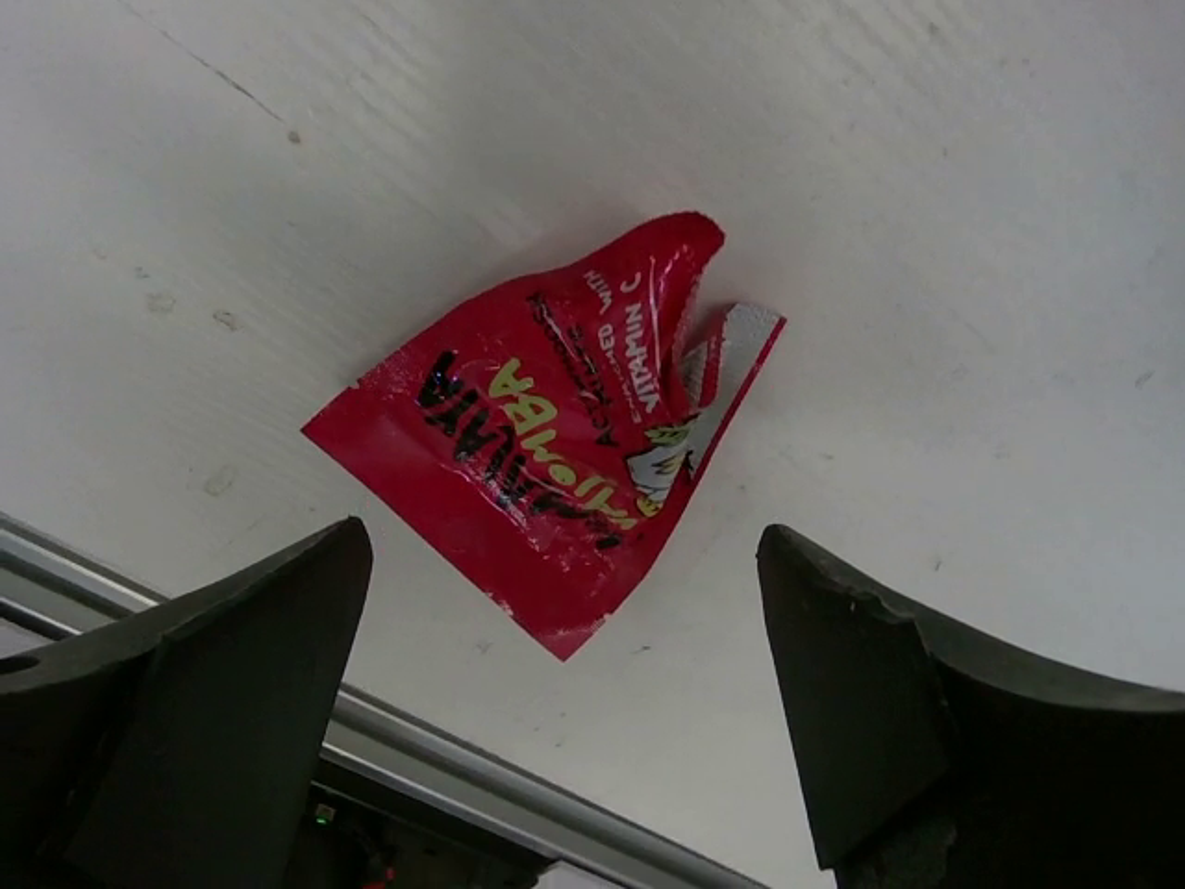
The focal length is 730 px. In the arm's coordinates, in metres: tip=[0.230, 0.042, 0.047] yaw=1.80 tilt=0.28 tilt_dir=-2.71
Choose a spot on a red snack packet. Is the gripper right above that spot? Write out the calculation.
Red snack packet: pixel (541, 434)
Spot straight below the gripper: (571, 472)
Gap right in the picture ≈ -0.007 m
Gap up in the picture ≈ 0.009 m
Picture right, in the arm's axes = (cos(yaw), sin(yaw)) = (cos(1.80), sin(1.80)) = (-0.227, 0.974)
Picture up, in the arm's axes = (-sin(yaw), cos(yaw)) = (-0.974, -0.227)
Move = gap right × picture right + gap up × picture up = -0.007 × (-0.227, 0.974) + 0.009 × (-0.974, -0.227) = (-0.007, -0.009) m
New position = tip + move = (0.230, 0.042) + (-0.007, -0.009) = (0.223, 0.033) m
Length of the move = √((-0.007)² + (-0.009)²) = 0.011 m
Lined up (within 0.02 m)? 0.011 < 0.02, so yes
